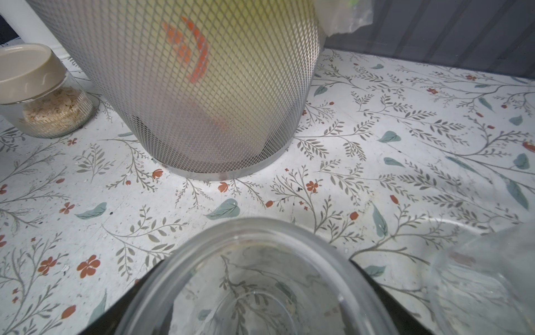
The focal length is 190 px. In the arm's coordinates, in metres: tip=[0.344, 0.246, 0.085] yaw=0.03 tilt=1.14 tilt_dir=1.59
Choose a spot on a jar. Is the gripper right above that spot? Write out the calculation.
Jar: at (47, 106)
Going straight down, the gripper lands at: (259, 291)
Error right in the picture: about -0.245 m
Error up in the picture: about 0.161 m
Picture right, in the arm's axes = (cos(yaw), sin(yaw)) = (cos(0.03), sin(0.03)) = (1.000, 0.030)
Picture up, in the arm's axes = (-sin(yaw), cos(yaw)) = (-0.030, 1.000)
Move = error right * picture right + error up * picture up = -0.245 * (1.000, 0.030) + 0.161 * (-0.030, 1.000) = (-0.250, 0.154) m
Goal = tip + move = (0.344, 0.246) + (-0.250, 0.154) = (0.094, 0.400) m
Distance to move = sqrt((-0.250)^2 + 0.154^2) = 0.294 m
Lined up (within 0.02 m)? 0.294 >= 0.02, so no
